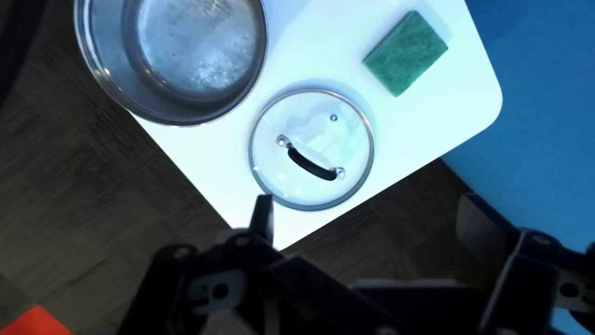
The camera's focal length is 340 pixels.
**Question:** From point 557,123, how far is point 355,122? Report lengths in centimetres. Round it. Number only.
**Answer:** 37

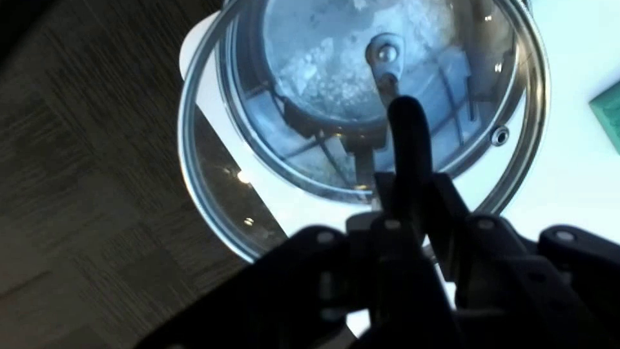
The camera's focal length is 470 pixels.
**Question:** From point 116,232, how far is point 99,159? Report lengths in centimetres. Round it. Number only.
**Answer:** 20

